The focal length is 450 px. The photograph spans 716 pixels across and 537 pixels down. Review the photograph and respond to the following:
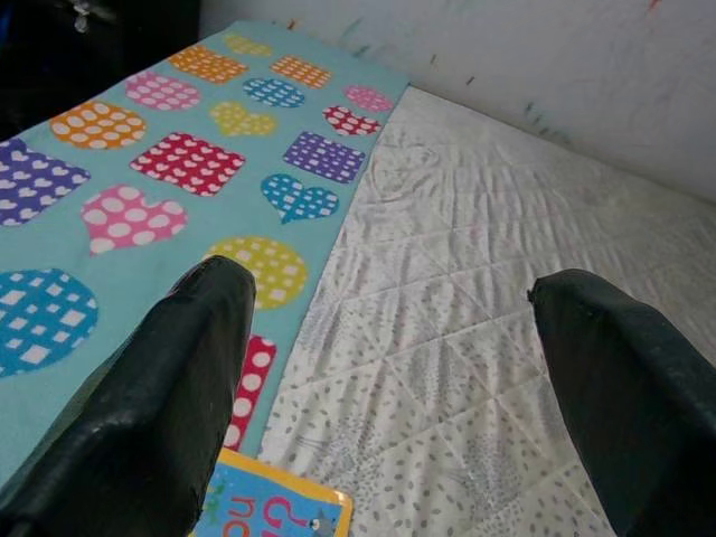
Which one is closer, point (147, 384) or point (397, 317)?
point (147, 384)

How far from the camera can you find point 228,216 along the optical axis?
0.65 metres

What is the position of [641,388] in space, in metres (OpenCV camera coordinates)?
(0.040, 0.018, 0.065)

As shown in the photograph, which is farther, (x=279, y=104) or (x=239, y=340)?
(x=279, y=104)

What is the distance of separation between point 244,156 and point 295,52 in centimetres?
54.1

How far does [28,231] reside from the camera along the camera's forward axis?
531mm

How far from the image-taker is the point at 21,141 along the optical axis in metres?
0.64

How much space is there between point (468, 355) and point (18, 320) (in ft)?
1.63

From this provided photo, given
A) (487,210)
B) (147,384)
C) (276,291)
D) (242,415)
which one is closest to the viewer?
(147,384)

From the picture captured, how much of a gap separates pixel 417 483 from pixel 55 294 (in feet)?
1.38

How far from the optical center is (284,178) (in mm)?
764

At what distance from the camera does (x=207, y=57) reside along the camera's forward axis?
99.1 cm

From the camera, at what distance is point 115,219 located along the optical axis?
585 mm

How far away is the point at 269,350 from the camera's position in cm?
50.0

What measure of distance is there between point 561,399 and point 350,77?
46.96 inches

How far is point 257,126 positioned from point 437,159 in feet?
1.28

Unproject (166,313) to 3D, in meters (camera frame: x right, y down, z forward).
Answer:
(-0.030, 0.008, 0.071)

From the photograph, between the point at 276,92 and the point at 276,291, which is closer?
the point at 276,291

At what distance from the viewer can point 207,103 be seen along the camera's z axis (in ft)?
2.83

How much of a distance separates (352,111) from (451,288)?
21.48 inches

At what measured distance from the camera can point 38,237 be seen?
52.8 cm

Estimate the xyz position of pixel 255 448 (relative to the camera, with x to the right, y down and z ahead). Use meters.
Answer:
(-0.095, 0.169, 0.421)

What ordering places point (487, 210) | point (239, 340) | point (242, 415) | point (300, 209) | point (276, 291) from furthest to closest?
point (487, 210)
point (300, 209)
point (276, 291)
point (242, 415)
point (239, 340)
